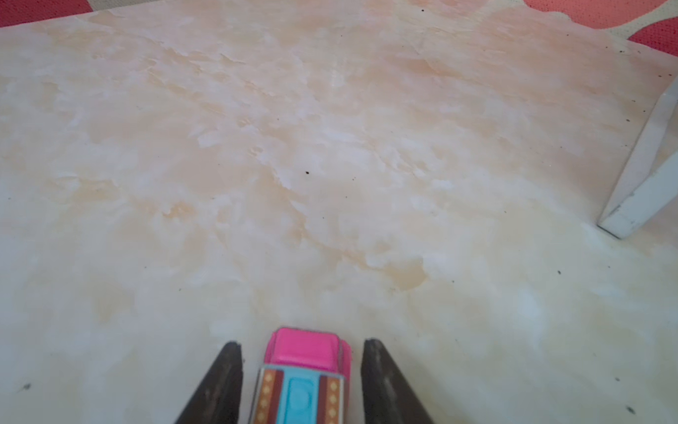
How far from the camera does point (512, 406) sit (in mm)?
135

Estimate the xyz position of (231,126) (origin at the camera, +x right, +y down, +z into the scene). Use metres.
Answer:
(-0.072, -0.053, 0.209)

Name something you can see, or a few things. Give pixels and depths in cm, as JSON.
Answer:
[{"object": "pink truck", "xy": [301, 399], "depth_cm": 9.0}]

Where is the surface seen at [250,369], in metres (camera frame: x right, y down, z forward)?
(-0.033, 0.053, 0.126)

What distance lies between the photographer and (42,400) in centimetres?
10.8

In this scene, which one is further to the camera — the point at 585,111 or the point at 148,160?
the point at 585,111

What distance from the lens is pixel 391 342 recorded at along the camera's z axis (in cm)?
14.1

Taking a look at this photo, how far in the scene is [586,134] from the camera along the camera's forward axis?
0.258m

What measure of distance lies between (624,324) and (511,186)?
7.7cm

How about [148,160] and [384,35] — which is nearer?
[148,160]

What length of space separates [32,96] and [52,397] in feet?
0.643

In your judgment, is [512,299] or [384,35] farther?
[384,35]

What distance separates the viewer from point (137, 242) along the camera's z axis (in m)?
0.148

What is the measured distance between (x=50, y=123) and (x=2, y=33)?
0.501 feet

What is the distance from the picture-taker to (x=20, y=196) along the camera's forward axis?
15.1 cm

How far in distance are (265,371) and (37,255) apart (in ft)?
0.401

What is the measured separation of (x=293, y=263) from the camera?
0.155 m

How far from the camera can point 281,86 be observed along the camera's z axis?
246 mm
